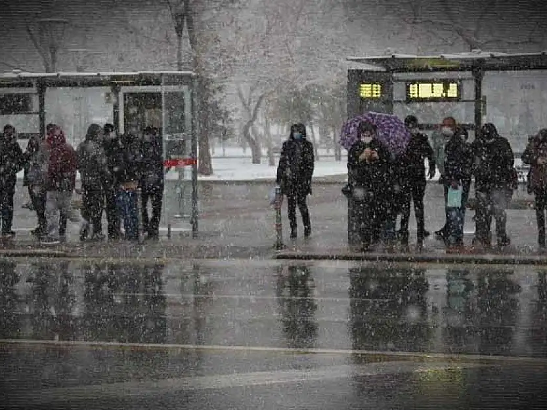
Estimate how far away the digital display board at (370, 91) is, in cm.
1828.1
